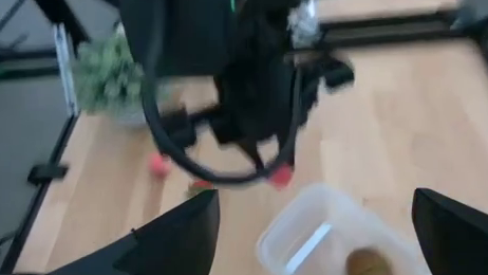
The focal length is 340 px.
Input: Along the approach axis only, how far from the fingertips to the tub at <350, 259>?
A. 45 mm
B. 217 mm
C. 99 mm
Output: B
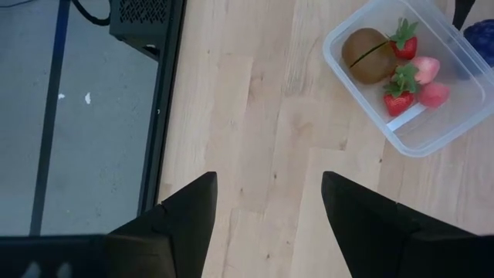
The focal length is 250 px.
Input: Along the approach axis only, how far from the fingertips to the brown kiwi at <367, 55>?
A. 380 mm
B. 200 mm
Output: B
